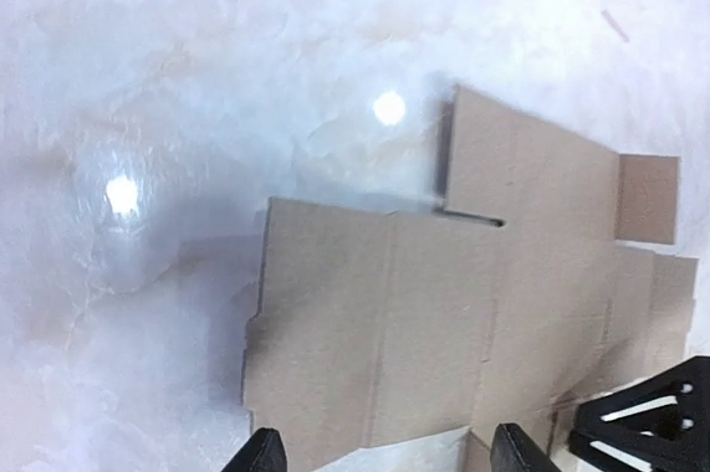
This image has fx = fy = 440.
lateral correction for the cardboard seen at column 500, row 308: Right.
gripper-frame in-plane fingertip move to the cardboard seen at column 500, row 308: 0.06 metres right; 0.04 metres down.
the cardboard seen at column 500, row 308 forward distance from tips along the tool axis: 0.10 metres.
